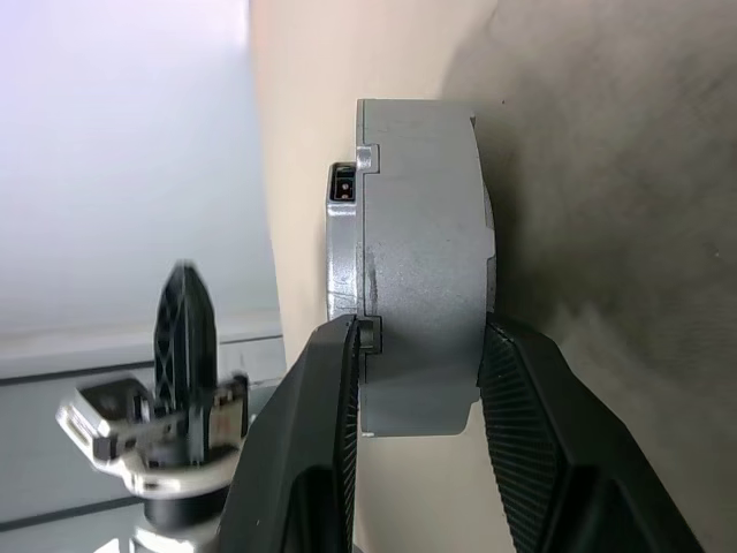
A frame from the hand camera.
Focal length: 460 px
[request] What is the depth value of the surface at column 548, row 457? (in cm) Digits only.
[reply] 6.3
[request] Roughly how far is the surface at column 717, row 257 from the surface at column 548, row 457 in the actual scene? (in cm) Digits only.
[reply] 4.1
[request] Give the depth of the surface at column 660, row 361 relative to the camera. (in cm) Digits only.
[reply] 8.2
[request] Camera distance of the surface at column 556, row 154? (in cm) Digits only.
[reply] 10.0
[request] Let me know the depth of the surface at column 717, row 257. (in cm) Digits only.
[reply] 7.0
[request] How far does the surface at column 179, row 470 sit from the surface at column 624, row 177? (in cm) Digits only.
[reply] 24.6
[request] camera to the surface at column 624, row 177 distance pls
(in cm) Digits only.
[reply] 8.3
